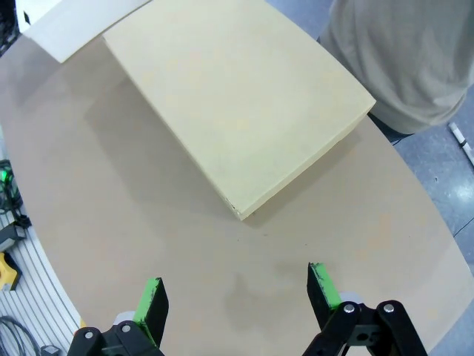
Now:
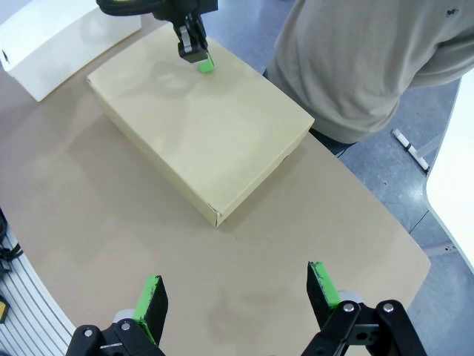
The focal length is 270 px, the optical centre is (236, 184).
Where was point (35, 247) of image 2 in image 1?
[43, 221]
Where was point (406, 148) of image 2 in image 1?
[461, 145]
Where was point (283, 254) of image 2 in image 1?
[317, 261]
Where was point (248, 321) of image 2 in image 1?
[264, 333]
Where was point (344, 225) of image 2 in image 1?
[393, 234]
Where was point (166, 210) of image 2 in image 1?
[185, 193]
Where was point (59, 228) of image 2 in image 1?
[68, 202]
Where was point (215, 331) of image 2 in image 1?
[225, 339]
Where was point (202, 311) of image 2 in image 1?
[213, 314]
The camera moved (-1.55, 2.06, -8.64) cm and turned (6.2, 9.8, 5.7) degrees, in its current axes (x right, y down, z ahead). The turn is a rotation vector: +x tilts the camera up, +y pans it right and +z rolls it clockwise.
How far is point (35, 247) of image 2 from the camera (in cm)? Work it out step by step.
Match in image 1: (43, 221)
Lens distortion: too large to triangulate
Estimated depth ≈ 41.8 cm
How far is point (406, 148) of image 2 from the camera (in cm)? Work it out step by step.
Match in image 1: (461, 145)
Lens distortion: too large to triangulate
Estimated depth ≈ 158.5 cm
